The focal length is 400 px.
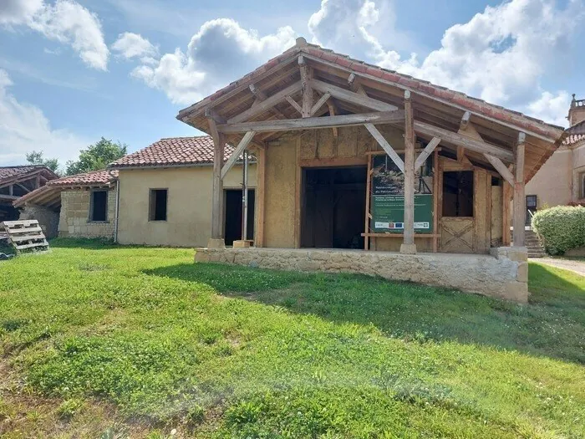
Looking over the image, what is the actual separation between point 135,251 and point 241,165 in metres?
4.70

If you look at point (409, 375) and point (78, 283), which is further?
point (78, 283)

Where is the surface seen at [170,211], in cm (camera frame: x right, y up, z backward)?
(-480, 33, -1562)

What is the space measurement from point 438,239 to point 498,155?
2642 mm

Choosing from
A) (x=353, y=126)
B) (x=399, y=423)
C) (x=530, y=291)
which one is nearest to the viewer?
(x=399, y=423)

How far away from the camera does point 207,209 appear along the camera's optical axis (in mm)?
15086

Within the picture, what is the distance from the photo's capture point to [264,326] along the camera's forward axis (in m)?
4.58

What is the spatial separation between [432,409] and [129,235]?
15184 millimetres

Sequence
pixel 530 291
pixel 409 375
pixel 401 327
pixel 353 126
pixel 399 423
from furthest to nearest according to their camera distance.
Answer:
pixel 353 126 > pixel 530 291 > pixel 401 327 > pixel 409 375 > pixel 399 423

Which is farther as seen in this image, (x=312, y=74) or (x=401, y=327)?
(x=312, y=74)

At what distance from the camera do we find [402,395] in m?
3.18

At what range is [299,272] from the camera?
7941mm

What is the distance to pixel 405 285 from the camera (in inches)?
271

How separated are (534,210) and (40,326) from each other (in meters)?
27.3

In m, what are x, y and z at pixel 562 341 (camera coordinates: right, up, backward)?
(3.23, -1.46, -4.74)

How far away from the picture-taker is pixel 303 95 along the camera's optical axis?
8305mm

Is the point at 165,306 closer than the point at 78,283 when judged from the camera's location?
Yes

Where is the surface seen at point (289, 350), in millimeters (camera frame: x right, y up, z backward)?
(-29, -1309, -3951)

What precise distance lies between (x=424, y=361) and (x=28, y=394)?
12.0 ft

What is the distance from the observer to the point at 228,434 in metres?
2.84

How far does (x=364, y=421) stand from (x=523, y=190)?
561 centimetres

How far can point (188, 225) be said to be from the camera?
1536 centimetres

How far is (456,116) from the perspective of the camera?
7336mm
